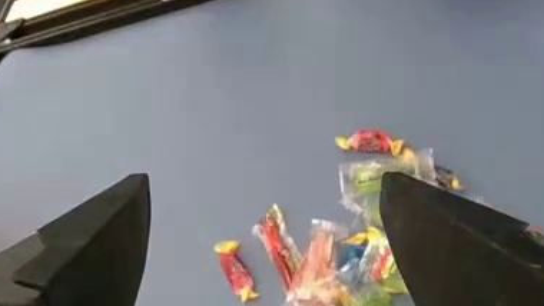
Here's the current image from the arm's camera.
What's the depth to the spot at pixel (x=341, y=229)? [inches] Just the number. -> 14.8
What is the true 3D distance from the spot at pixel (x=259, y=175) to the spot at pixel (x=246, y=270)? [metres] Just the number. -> 0.093
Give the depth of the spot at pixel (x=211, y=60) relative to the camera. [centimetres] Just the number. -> 54.7
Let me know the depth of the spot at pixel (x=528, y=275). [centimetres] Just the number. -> 6.7
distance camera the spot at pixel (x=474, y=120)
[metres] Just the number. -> 0.415
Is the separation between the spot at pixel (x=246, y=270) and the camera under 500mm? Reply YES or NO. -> YES
